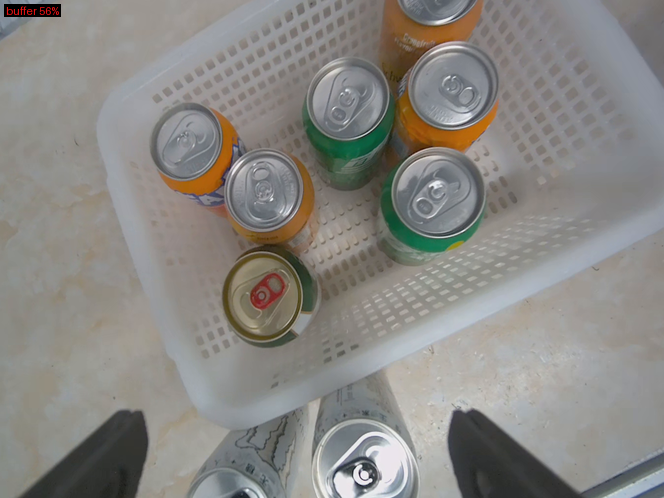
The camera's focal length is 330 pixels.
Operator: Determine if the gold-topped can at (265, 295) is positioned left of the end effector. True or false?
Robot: True
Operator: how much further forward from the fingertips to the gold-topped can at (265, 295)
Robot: 10.8 cm
